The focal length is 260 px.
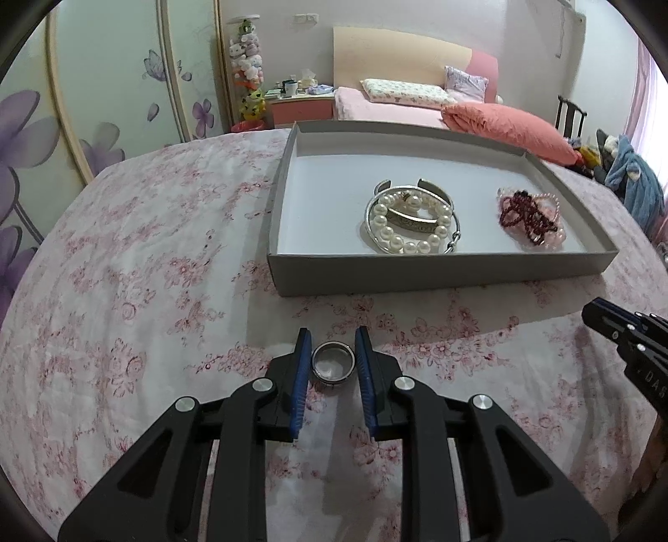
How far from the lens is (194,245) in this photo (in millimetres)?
176

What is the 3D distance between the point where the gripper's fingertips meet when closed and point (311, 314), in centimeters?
1.9

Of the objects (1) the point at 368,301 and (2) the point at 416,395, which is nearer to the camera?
(2) the point at 416,395

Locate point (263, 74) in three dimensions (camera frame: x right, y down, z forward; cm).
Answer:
(-56.6, -159.6, 157.4)

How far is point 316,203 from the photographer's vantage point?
0.672 ft

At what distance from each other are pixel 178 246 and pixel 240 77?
2.01 metres

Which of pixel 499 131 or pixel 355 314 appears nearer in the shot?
pixel 355 314

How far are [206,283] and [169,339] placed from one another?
0.145 ft

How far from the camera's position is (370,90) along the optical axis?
1.43 metres

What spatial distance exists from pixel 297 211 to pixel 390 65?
83.52 inches

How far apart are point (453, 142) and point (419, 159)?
2.39 inches

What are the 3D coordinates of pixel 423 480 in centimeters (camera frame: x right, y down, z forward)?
(1.9, 4.4, 3.8)

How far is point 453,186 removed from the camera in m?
0.23

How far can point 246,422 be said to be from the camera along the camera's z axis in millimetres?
57

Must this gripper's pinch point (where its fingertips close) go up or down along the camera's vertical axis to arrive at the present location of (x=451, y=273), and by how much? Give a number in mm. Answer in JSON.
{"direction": "up", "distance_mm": 34}

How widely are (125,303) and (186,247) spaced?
66 millimetres

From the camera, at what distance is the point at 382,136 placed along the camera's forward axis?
0.27 m

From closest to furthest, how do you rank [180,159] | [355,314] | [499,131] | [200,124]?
[355,314]
[180,159]
[499,131]
[200,124]

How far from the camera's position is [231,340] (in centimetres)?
12.9

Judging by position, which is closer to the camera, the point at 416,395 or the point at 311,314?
the point at 416,395

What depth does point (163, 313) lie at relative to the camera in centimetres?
13.7

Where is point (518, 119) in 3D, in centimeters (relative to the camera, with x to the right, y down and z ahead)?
(93.5, -76.9, 87.3)

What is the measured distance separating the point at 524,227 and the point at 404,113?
145.8 centimetres

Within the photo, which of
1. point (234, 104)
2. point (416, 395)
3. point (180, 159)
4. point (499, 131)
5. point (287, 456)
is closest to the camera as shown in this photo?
point (416, 395)

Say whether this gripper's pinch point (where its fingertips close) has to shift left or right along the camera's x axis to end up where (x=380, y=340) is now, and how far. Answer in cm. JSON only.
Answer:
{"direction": "right", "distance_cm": 2.5}

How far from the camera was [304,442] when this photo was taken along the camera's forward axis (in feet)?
0.32

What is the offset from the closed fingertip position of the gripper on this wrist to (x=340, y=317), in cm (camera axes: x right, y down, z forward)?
(0.4, -0.9, 1.0)
